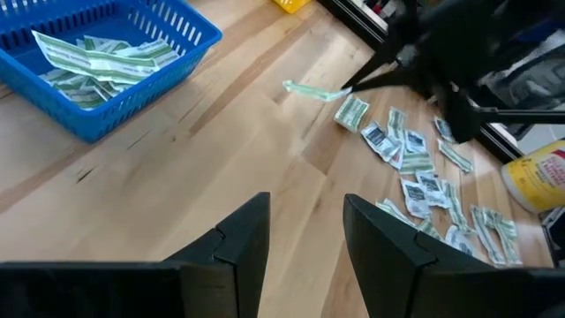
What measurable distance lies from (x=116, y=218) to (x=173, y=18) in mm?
191

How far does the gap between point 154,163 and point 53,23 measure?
0.454ft

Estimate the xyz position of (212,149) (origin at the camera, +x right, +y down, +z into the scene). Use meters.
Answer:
(-0.067, -0.011, 0.268)

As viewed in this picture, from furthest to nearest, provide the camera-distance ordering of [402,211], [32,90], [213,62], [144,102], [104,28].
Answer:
[402,211] > [213,62] > [104,28] > [144,102] > [32,90]

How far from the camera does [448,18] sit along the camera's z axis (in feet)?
0.730

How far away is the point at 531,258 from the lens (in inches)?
18.58

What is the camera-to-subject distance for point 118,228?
19.6cm

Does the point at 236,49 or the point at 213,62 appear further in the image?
the point at 236,49

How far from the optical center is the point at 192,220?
22.5cm

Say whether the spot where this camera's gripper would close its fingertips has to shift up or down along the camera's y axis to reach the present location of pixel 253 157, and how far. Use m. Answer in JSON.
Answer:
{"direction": "up", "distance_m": 0.023}

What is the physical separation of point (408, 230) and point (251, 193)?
19.9cm

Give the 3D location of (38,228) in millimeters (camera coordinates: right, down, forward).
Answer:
(-151, 41, 174)

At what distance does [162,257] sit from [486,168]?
617 mm

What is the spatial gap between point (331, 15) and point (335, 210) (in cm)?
43.8

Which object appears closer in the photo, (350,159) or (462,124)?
(462,124)

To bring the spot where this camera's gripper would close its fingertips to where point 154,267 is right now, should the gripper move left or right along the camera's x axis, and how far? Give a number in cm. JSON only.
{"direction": "left", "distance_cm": 2.6}

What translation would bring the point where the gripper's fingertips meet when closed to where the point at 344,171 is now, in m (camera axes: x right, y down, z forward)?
(0.063, -0.007, 0.236)

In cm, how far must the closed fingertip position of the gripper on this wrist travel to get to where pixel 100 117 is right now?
15.2

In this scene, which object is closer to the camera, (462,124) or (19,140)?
(19,140)

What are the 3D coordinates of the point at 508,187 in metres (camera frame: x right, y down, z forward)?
(0.445, 0.052, 0.560)

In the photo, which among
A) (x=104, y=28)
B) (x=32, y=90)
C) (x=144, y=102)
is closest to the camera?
(x=32, y=90)

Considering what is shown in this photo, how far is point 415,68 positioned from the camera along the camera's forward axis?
259mm

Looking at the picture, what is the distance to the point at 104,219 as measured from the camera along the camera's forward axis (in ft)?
0.639

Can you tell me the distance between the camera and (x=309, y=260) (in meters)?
0.259

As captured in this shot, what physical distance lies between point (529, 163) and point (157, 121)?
0.643 m

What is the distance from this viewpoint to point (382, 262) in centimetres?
7.5

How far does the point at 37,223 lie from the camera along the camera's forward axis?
0.175 meters
